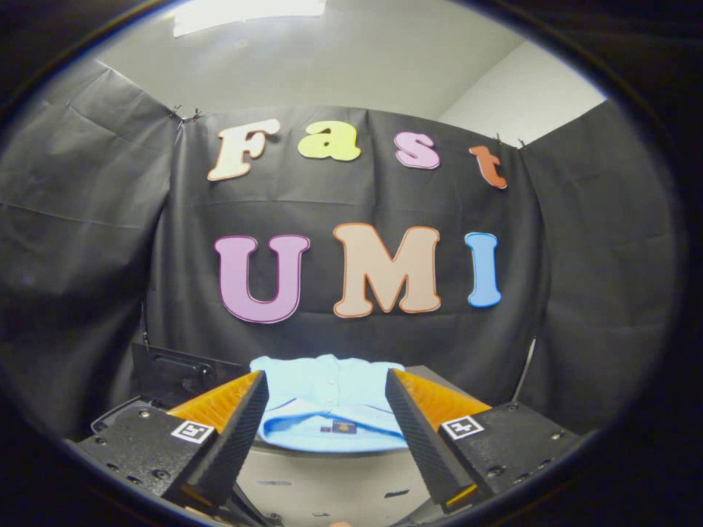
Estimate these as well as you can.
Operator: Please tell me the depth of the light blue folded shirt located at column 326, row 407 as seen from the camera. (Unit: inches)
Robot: 9.2
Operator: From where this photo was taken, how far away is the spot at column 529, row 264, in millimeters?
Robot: 706
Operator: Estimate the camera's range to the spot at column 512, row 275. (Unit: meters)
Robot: 0.703
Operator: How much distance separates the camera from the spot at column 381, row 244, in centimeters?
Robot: 66.2
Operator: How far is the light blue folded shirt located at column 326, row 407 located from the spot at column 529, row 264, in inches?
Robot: 33.7
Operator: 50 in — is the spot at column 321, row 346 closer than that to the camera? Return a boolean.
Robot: true
